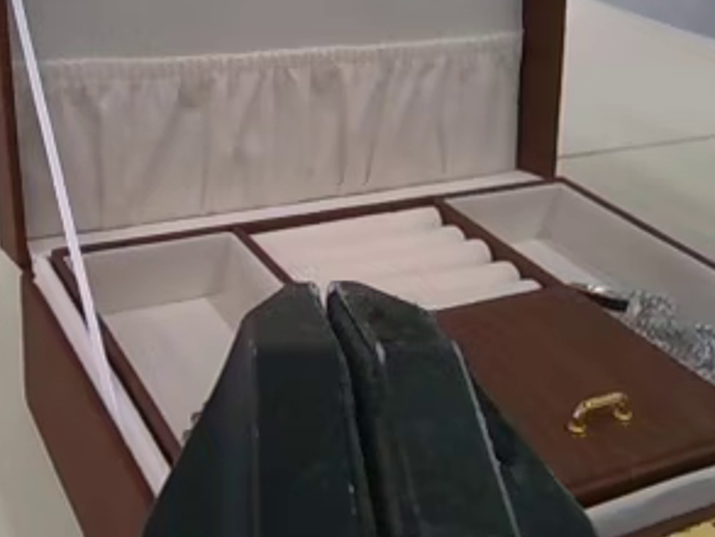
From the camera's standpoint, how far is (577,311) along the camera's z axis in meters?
0.306

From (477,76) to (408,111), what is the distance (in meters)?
0.036

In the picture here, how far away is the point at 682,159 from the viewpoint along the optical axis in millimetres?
614

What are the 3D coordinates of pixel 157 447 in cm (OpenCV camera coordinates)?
(-4.7, 4.1, 22.3)

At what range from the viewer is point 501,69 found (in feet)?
1.325

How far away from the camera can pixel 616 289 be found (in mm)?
384

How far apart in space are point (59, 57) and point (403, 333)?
25.1 centimetres

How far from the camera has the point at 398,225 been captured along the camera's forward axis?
1.152 ft

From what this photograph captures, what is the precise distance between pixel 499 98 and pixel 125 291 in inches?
7.18

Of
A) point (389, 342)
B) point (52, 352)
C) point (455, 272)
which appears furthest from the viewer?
point (455, 272)

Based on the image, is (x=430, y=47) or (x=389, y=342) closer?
(x=389, y=342)

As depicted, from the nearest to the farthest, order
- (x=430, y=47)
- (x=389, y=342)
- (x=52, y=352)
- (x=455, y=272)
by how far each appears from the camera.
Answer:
(x=389, y=342), (x=52, y=352), (x=455, y=272), (x=430, y=47)

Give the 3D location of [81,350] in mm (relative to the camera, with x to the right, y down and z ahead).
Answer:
(-76, 22, 260)

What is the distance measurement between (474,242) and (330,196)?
0.210 feet

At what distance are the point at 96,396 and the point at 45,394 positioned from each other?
52mm

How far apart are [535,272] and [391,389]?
0.260 meters

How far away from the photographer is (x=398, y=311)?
8.5cm

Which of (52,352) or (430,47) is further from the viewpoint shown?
(430,47)

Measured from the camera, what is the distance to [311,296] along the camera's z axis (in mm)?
89

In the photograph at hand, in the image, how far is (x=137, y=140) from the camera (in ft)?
1.062

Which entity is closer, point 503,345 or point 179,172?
point 503,345

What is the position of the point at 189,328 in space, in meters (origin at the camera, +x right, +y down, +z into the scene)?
(-0.057, 0.020, 0.323)

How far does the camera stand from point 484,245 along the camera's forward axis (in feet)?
1.125
